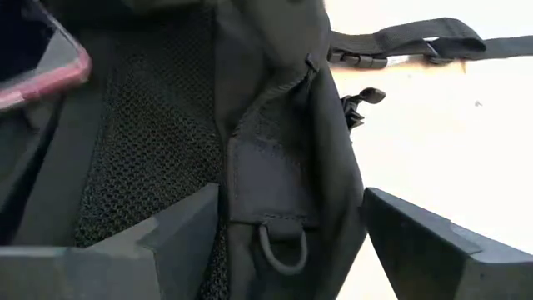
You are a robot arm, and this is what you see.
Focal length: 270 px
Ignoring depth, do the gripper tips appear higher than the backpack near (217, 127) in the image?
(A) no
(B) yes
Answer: A
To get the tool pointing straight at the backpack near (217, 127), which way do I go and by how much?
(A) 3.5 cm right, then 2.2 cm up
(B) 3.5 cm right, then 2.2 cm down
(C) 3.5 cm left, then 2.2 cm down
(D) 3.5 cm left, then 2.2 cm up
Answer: D
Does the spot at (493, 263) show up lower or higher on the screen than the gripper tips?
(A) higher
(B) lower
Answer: B
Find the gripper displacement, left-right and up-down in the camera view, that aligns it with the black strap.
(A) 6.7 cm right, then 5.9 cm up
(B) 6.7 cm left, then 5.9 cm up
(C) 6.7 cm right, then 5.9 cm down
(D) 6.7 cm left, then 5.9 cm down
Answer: A
